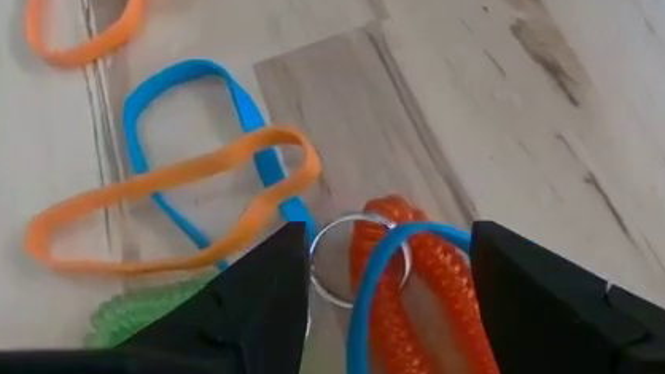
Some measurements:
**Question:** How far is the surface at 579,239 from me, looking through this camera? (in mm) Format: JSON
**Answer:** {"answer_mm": 127}

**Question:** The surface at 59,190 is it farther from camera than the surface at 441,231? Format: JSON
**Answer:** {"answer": true}

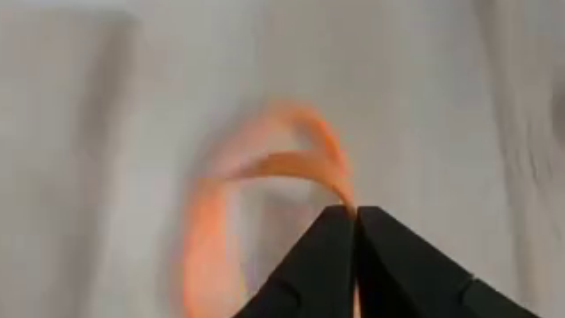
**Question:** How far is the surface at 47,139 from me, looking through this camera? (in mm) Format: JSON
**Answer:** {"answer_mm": 168}

